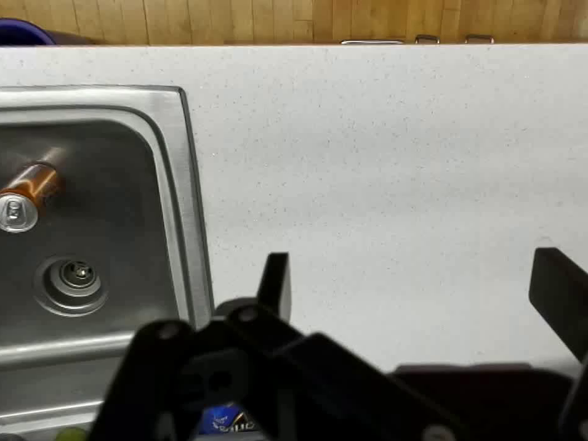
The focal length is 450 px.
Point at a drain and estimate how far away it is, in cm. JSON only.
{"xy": [71, 294], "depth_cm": 75.9}
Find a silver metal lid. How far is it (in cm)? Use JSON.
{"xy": [11, 208], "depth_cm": 56.3}
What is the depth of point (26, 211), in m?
0.567
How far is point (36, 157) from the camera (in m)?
0.637
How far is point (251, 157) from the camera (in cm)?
56.7
